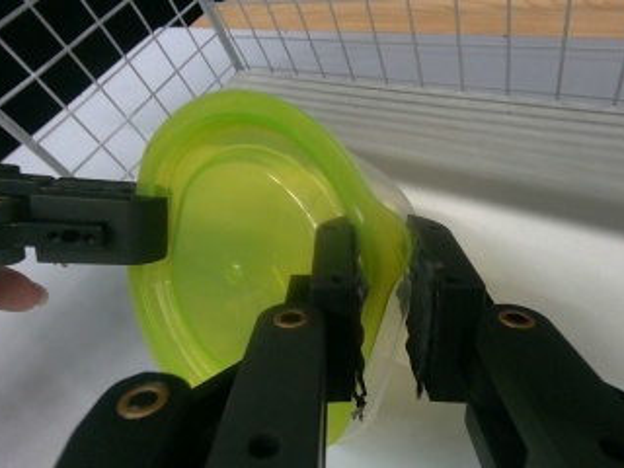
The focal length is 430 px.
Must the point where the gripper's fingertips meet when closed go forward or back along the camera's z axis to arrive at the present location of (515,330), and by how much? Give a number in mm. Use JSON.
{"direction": "back", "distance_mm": 46}

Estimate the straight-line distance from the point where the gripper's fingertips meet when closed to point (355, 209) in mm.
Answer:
13

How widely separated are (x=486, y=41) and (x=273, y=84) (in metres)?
0.149

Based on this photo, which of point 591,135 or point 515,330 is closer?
point 515,330

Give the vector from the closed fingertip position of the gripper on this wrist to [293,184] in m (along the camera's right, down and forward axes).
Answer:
(-0.021, -0.022, 0.021)

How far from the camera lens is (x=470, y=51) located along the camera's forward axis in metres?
0.263

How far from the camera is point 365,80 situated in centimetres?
27.6

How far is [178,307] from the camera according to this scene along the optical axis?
0.498 feet

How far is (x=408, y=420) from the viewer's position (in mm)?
159

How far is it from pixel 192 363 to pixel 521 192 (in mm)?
154

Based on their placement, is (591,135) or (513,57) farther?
(513,57)

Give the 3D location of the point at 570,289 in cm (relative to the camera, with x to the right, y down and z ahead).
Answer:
(9.7, 2.1, 15.3)

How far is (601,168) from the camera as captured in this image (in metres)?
0.177

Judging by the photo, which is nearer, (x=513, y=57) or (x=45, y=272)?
(x=513, y=57)

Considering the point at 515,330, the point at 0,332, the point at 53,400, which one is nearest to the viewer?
the point at 515,330

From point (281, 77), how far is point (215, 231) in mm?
202

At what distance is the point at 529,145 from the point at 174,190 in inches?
6.40

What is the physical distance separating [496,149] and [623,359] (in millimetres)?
110

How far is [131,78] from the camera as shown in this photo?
1.431 ft

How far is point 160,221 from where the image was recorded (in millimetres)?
143

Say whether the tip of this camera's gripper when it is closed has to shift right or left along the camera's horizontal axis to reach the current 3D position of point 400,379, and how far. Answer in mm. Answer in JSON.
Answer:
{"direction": "right", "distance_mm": 20}

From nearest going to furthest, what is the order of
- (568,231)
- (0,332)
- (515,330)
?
(515,330) → (568,231) → (0,332)

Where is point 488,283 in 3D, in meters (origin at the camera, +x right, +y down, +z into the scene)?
(0.071, 0.020, 0.166)

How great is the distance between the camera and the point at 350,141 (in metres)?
0.245

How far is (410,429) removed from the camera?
15.7 cm

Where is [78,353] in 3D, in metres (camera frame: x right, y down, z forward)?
(-0.127, 0.066, 0.239)

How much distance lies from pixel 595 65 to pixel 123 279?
29.3 centimetres
